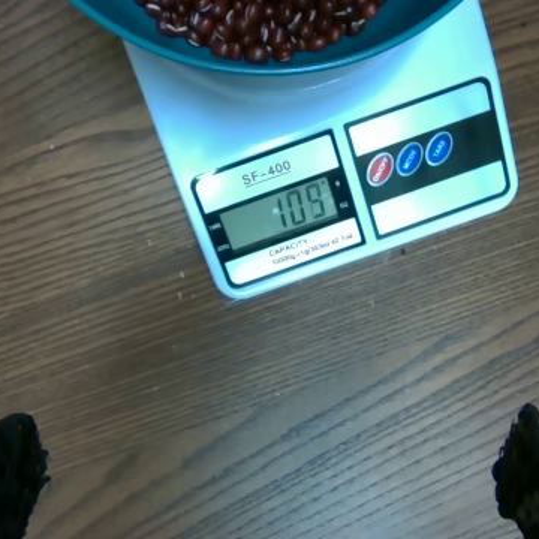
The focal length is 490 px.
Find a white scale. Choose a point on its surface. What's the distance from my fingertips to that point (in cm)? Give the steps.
Where the fingertips would meet: pixel (277, 442), depth ~ 9.5 cm
White scale: pixel (337, 162), depth ~ 22.2 cm
Ahead = object depth - fingertip depth = 22.2 - 9.5 = 12.7 cm
Right of the fingertips ~ 2.6 cm
Down from the fingertips ~ -8.3 cm
Distance = sqrt(ahead**2 + right**2 + down**2) = sqrt(12.7**2 + 2.6**2 + (-8.3)**2) = 15.4 cm
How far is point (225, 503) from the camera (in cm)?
26.8
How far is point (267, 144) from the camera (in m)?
0.22
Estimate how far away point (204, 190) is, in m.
0.22
